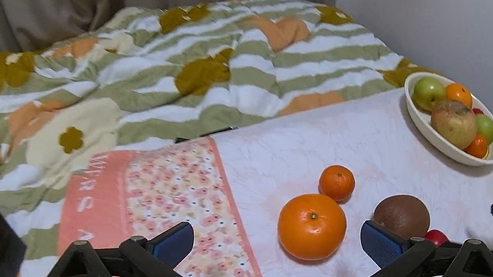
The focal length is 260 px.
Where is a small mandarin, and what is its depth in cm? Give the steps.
Pixel: (337, 183)
Endpoints: (321, 174), (353, 191)
Size in the image = sqrt((353 - 321)**2 + (191 - 174)**2) = 36 px
Physical size ~ 3.6 cm
Distance = focal length * physical size / size in the image = 260 * 3.6 / 36 = 26.0 cm
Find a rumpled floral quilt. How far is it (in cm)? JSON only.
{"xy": [172, 67], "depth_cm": 66.3}
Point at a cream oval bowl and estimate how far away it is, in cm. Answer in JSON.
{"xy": [418, 121], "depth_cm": 31.7}
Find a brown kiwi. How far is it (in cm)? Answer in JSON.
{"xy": [401, 217], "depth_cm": 21.5}
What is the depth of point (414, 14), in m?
0.83
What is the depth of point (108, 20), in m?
0.88
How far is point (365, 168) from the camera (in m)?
0.29
